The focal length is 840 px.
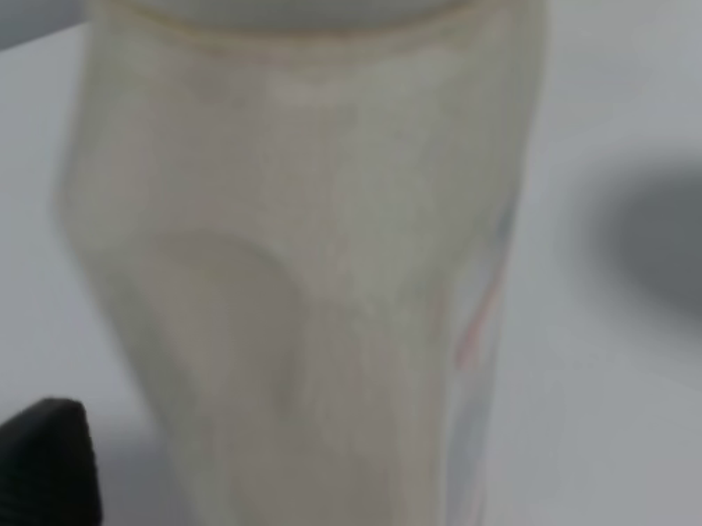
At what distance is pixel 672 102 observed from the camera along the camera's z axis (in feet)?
0.933

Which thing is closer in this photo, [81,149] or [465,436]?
[465,436]

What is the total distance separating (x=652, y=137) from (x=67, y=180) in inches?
7.24

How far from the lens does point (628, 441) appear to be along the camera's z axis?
188 millimetres

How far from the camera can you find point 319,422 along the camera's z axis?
0.630 feet

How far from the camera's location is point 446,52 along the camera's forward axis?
298 millimetres

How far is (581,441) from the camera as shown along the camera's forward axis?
188 millimetres

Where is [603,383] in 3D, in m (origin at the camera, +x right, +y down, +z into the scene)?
(0.060, 0.029, 0.200)

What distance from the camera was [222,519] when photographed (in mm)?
177

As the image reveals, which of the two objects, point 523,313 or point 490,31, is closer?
point 523,313

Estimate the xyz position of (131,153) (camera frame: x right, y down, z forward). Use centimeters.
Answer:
(-6.9, -3.5, 27.1)

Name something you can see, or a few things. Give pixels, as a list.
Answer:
- bottle (311, 260)

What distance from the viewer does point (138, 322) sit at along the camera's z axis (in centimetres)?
21.7

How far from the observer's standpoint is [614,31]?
0.316 m

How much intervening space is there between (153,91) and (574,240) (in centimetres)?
15.4

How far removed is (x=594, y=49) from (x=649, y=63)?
2.0 centimetres

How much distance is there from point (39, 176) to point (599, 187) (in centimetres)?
17.0
